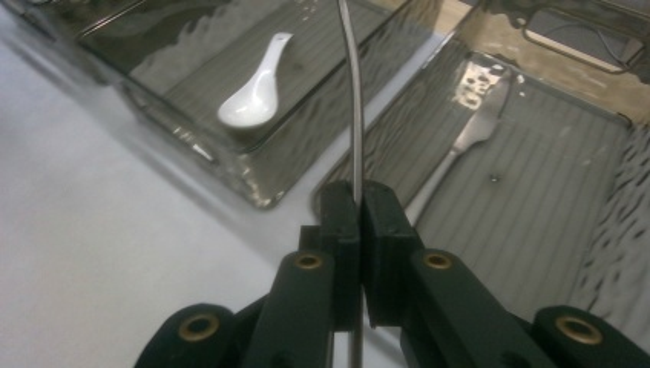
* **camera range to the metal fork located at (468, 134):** 27 centimeters.
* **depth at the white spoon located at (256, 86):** 27 centimeters.
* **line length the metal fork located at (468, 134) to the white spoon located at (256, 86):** 18 centimeters.
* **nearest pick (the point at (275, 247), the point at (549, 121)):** The point at (275, 247).
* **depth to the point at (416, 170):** 26 centimeters.
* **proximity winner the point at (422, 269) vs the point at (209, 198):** The point at (422, 269).
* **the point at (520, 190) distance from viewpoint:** 25 centimeters.
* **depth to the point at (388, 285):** 7 centimeters.
